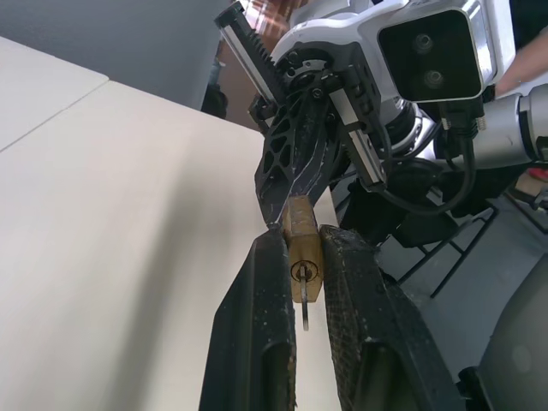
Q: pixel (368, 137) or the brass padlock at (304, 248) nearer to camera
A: The brass padlock at (304, 248)
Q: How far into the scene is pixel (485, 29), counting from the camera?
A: Around 12.8cm
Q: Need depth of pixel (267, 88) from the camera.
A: Around 15.5cm
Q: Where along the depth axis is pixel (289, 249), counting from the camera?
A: Around 9.5cm
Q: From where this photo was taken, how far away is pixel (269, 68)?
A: Around 15.3cm
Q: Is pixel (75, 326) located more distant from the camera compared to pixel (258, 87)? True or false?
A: True
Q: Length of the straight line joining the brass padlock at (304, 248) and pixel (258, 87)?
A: Around 9.4cm
